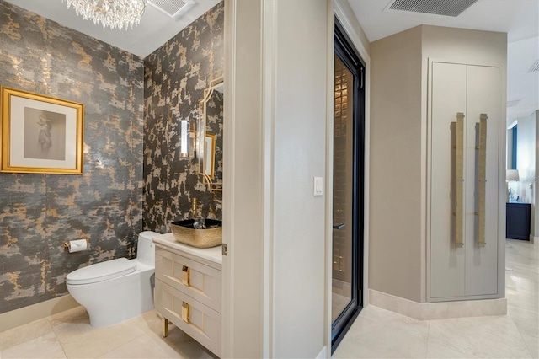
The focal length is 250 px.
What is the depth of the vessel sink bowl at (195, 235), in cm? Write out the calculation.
Opposite edges: (171, 231), (222, 231)
True span ~ 34.7 cm
Span in the image = 222 - 171 = 51 px
Depth = focal length * true span / span in the image = 250 * 34.7 / 51 = 170.1 cm
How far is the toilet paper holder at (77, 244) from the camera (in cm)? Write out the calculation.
Opposite edges: (63, 244), (87, 244)
True span ~ 23.4 cm
Span in the image = 87 - 63 = 24 px
Depth = focal length * true span / span in the image = 250 * 23.4 / 24 = 243.8 cm
